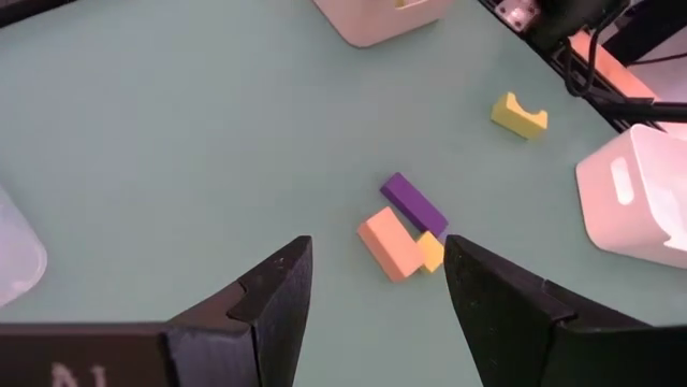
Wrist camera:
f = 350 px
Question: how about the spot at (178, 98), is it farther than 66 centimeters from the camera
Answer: no

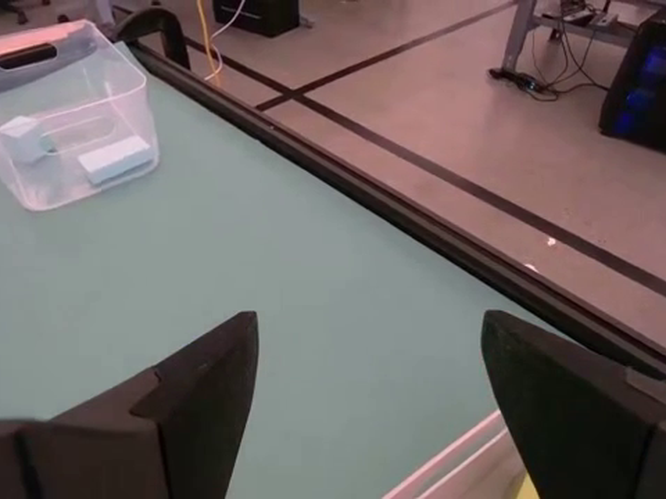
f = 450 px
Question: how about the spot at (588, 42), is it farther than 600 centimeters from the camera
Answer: no

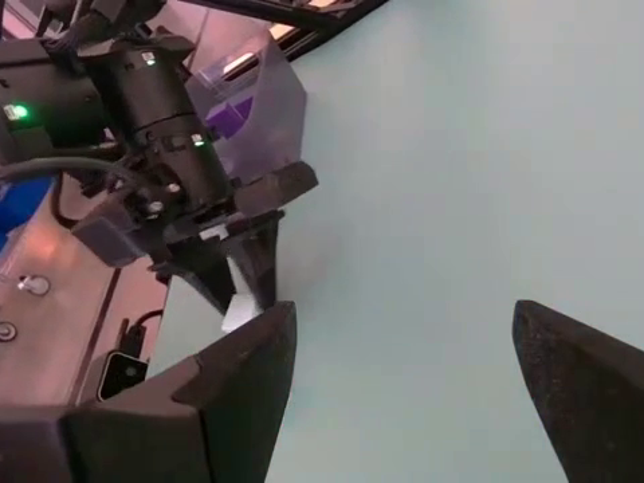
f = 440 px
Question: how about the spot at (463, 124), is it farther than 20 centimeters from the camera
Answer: yes

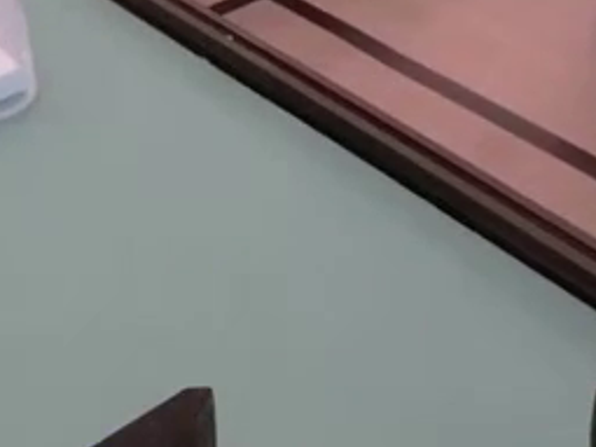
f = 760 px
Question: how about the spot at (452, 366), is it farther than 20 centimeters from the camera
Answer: yes

